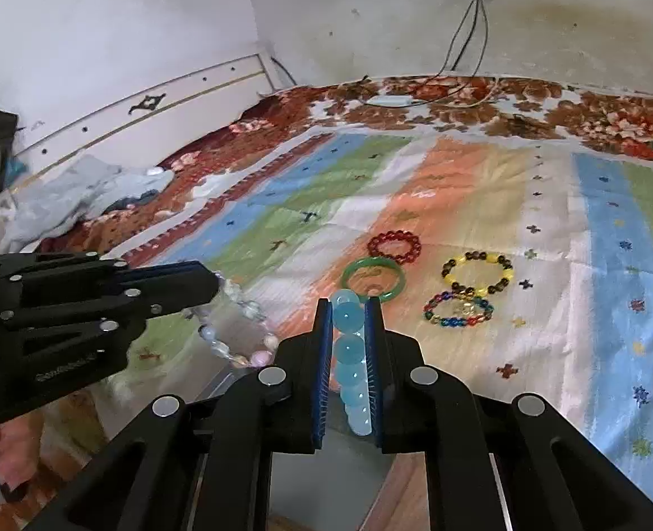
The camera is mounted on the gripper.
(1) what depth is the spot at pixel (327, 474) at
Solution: Around 169 mm.
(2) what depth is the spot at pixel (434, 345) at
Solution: Around 308 mm.
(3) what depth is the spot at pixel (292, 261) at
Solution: Around 455 mm.
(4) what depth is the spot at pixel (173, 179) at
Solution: Around 795 mm.
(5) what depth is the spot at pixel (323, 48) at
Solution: Around 1140 mm.
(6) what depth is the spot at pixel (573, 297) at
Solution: Around 301 mm.
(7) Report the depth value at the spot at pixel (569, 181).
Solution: Somewhere near 482 mm.
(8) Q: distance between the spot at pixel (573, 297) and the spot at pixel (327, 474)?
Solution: Approximately 305 mm.
